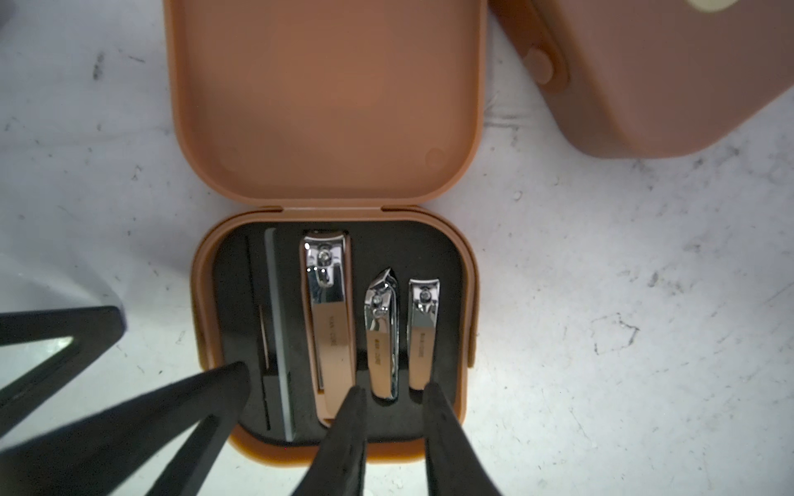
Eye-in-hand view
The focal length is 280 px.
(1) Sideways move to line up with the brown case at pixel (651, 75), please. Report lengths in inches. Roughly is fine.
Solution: right by 3 in
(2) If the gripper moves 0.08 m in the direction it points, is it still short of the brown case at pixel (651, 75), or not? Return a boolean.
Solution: false
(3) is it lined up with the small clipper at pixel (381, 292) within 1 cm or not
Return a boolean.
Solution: false
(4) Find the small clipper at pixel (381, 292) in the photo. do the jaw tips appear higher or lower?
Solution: lower
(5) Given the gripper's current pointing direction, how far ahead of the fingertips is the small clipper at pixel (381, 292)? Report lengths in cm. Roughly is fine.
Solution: 3 cm
